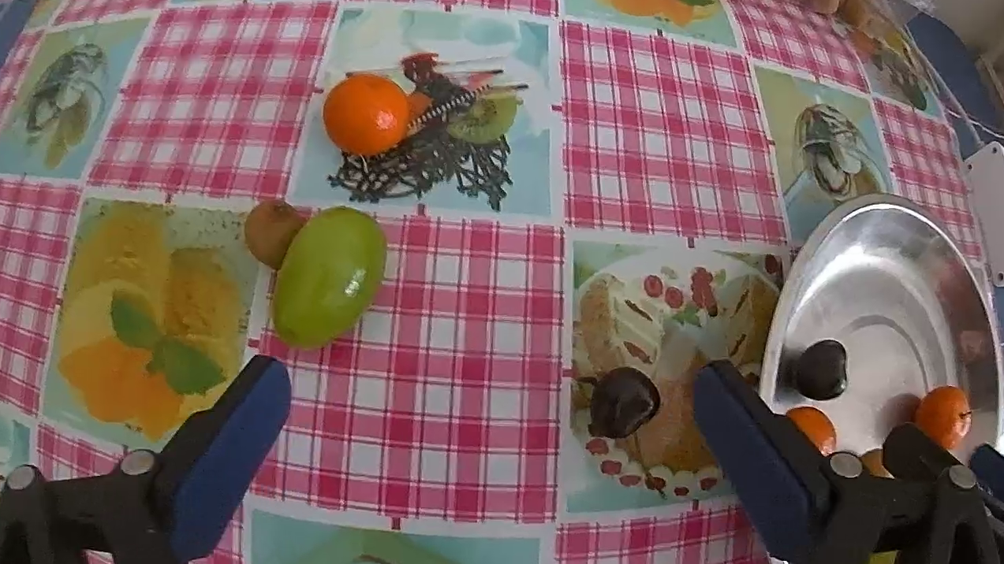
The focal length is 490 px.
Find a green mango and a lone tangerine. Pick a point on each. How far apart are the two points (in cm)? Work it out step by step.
Green mango: at (330, 276), depth ≈ 15.9 cm
Lone tangerine: at (367, 113), depth ≈ 18.9 cm
Gap in the image plane ≈ 6.3 cm
Depth gap = 18.9 - 15.9 = 3.0 cm
Total distance = √(gap in the image plane² + depth gap²) = √(6.3² + 3.0²) = 7.0 cm
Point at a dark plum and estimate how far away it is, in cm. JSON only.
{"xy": [623, 404], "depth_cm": 16.3}
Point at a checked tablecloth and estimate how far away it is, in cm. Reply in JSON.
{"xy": [448, 294], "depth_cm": 19.3}
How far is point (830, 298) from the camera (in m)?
0.205
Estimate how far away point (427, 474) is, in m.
0.164
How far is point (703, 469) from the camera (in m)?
0.171
